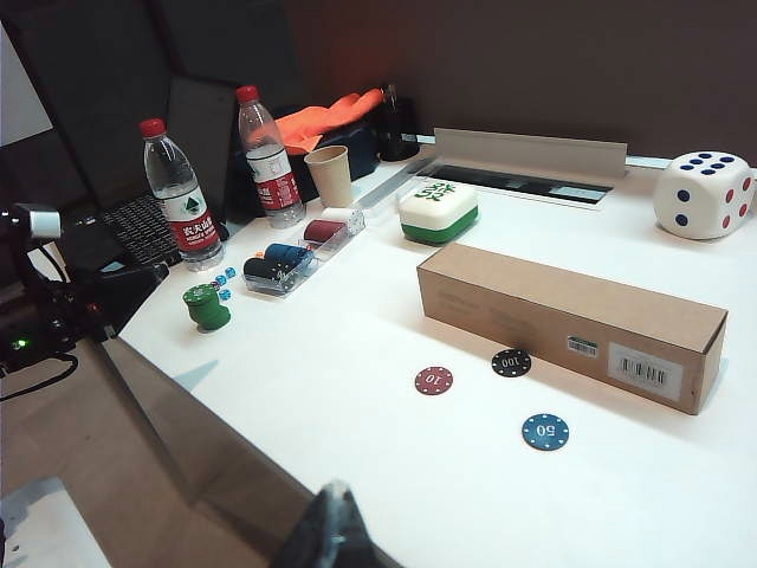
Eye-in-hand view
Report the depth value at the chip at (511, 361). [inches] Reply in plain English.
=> Around 21.2 inches.
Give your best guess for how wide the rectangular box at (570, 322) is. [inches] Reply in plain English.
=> It measures about 3.6 inches.
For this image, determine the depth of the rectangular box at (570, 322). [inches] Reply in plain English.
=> Approximately 19.2 inches.
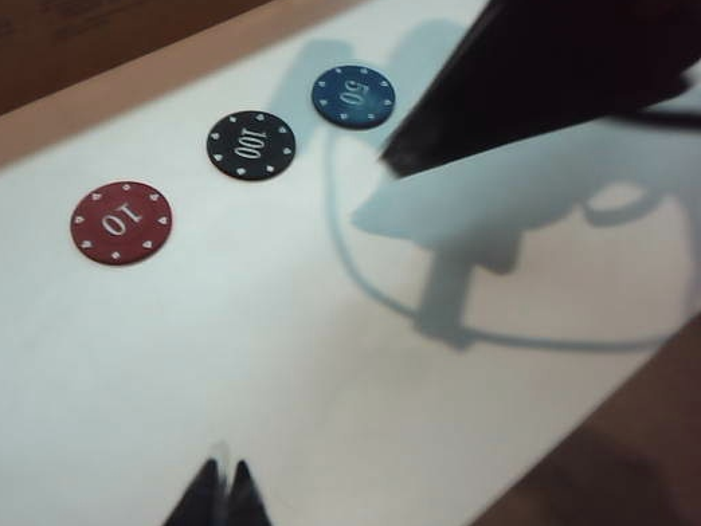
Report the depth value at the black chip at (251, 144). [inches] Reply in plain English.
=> Around 10.3 inches.
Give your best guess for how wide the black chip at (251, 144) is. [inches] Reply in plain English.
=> It measures about 1.5 inches.
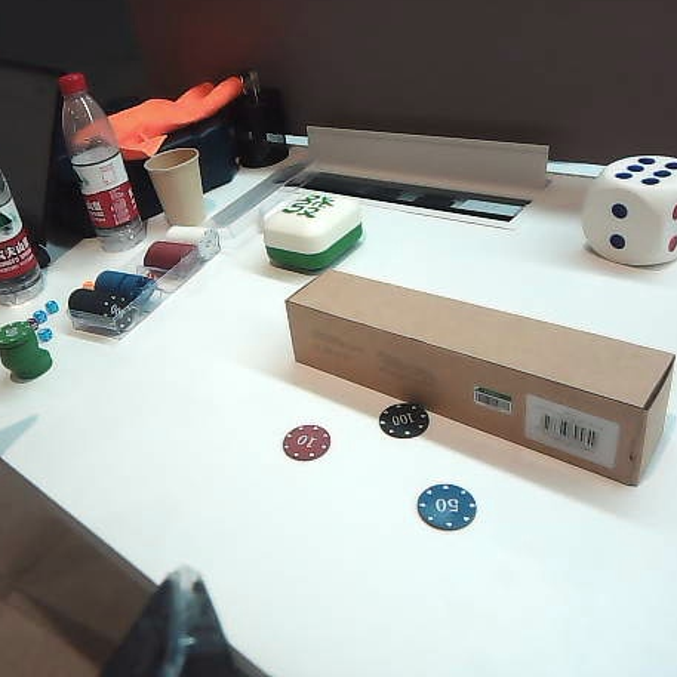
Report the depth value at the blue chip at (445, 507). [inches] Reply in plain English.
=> Around 18.1 inches.
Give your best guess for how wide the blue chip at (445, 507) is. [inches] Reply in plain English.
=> It measures about 1.5 inches.
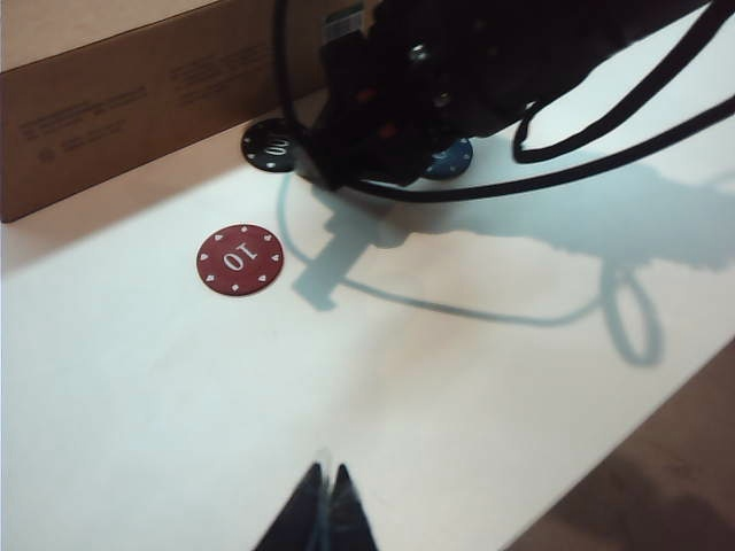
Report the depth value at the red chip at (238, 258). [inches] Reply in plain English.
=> Around 9.4 inches.
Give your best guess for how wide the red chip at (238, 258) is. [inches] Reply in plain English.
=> It measures about 1.5 inches.
